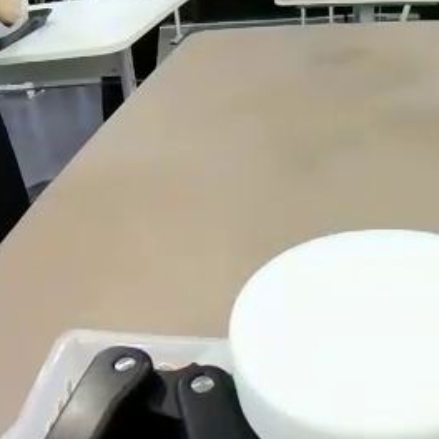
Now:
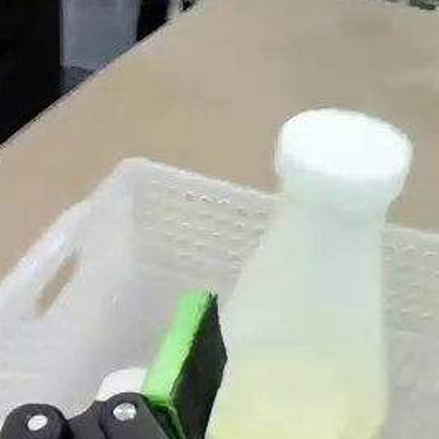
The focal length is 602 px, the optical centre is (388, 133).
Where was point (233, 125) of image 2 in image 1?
[210, 219]
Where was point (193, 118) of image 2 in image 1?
[158, 224]
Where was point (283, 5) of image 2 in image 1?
[239, 57]
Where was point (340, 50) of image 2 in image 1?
[316, 89]
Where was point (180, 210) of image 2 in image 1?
hidden
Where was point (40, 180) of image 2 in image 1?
out of view
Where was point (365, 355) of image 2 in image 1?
out of view
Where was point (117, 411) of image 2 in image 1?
on the gripper
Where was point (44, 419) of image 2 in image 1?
on the gripper
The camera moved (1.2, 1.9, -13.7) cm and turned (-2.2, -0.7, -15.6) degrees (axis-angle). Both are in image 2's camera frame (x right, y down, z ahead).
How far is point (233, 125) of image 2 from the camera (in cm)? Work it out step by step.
Same point in image 1: (210, 219)
Lens distortion: too large to triangulate
Estimated depth ~ 58.5 cm
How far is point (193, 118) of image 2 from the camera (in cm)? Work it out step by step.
Same point in image 1: (158, 224)
Lens distortion: too large to triangulate
Estimated depth ~ 57.3 cm
